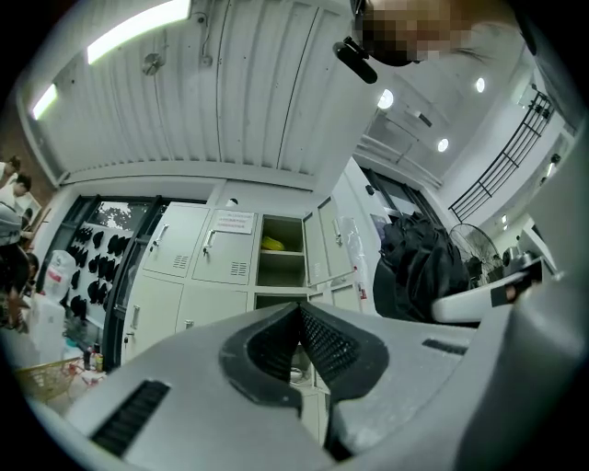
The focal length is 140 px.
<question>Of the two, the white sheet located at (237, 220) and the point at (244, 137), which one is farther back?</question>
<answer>the point at (244, 137)</answer>
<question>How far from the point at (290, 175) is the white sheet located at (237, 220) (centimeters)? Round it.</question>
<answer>approx. 125 cm</answer>
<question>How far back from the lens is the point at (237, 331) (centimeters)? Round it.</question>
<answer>approx. 6 cm</answer>
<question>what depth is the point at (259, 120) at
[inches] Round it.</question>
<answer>approx. 48 in</answer>
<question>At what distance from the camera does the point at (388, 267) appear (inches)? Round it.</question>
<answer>approx. 7 in</answer>
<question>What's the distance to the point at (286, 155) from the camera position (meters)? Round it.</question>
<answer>approx. 1.60 m</answer>
